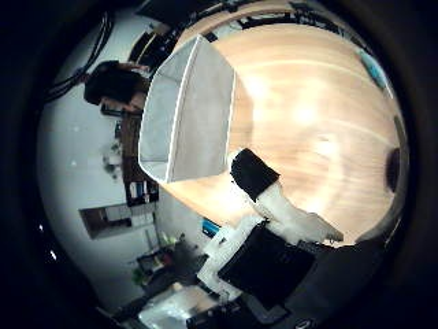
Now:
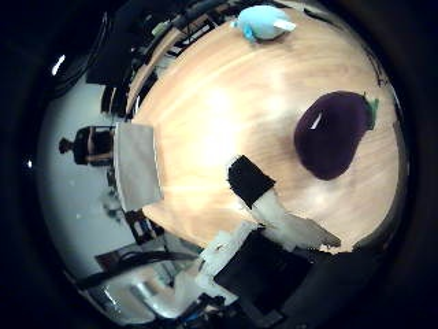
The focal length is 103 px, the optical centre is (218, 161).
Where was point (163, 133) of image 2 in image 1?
[262, 83]
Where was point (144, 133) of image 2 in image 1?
[227, 70]
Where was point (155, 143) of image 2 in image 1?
[234, 91]
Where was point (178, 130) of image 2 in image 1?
[302, 92]
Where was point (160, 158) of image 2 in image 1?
[244, 113]
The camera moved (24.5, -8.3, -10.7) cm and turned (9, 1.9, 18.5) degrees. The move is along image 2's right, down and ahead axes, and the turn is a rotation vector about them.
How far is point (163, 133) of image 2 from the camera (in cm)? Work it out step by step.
Match in image 1: (262, 83)
Lens distortion: too large to triangulate
Estimated depth ≈ 34.8 cm
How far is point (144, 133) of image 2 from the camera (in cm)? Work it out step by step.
Match in image 1: (227, 70)
Lens distortion: too large to triangulate
Estimated depth ≈ 35.7 cm
